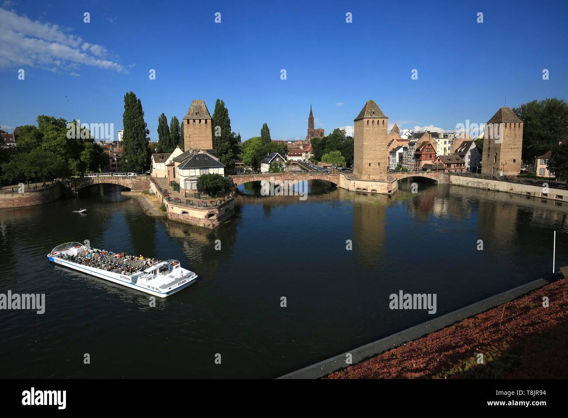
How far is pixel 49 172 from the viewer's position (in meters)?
45.5

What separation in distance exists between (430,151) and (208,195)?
195ft

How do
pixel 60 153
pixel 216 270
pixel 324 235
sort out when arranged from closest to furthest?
pixel 216 270 < pixel 324 235 < pixel 60 153

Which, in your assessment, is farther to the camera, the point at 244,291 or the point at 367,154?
the point at 367,154

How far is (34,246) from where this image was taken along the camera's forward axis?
2656cm

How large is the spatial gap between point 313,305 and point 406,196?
127ft

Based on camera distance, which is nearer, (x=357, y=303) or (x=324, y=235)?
(x=357, y=303)

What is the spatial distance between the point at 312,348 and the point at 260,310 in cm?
385

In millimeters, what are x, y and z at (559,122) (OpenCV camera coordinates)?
(48360, -15124, 60031)

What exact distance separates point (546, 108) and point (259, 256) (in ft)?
210

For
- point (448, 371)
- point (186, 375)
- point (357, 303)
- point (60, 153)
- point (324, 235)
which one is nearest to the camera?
point (448, 371)

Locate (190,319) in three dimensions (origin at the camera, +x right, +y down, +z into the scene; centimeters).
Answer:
(-438, 515, 1599)

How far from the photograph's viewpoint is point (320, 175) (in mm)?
60156

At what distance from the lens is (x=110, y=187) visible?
66.5 m

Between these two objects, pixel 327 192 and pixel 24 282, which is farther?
pixel 327 192

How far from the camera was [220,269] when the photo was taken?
21.8 metres

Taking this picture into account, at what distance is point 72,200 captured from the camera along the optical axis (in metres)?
48.7

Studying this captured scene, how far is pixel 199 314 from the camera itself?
16438 mm

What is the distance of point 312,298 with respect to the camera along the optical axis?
17.8 metres

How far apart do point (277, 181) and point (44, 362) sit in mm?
49402

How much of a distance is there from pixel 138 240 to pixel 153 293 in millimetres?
11445

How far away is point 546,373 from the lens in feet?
26.2

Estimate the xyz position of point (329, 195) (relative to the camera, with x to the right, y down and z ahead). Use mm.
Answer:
(7022, -2069, 53188)
